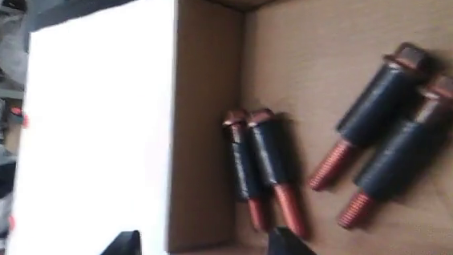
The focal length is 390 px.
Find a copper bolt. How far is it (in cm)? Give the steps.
Position in the image: (343, 153)
Edges: (313, 189), (351, 143)
Size in the image = √((351 - 313)² + (189 - 143)²) = 60 px
Actual size ≈ 3.0 cm
Depth = focal length · actual size / size in the image = 390 · 3.0 / 60 = 19.5 cm
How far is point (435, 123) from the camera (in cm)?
15.7
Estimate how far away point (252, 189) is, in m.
0.229
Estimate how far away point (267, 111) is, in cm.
22.7
